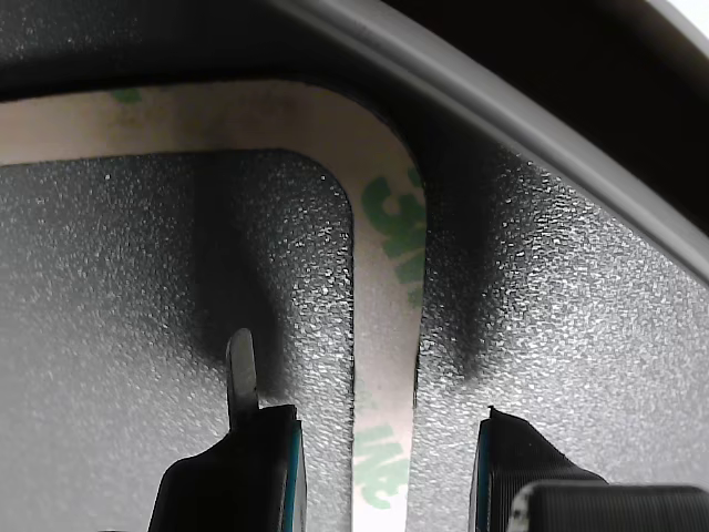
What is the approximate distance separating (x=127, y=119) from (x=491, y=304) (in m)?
0.064

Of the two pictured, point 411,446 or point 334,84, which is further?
point 411,446

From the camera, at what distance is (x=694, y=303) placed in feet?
0.411

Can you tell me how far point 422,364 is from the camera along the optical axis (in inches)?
5.12

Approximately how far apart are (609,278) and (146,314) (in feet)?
0.253

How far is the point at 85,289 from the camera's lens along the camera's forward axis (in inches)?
4.70

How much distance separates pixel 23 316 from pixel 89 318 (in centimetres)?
1.3

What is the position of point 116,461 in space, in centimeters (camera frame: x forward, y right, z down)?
(14.1, -5.0, 3.5)

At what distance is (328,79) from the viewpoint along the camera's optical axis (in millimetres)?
101

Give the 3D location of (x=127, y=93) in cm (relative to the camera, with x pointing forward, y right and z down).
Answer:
(9.8, -3.3, -2.6)

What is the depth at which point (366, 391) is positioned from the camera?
12.7 centimetres

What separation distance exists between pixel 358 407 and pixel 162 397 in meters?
0.035

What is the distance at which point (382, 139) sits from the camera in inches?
4.06

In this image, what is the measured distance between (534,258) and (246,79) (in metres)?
0.053

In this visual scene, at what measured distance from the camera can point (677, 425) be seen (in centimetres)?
14.2

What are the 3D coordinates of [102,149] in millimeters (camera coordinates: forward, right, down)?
(102, -38, -19)

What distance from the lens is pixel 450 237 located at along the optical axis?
117 mm

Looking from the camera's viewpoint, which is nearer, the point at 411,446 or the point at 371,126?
the point at 371,126

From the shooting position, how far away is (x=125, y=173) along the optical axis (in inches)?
4.26

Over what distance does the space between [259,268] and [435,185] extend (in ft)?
0.098
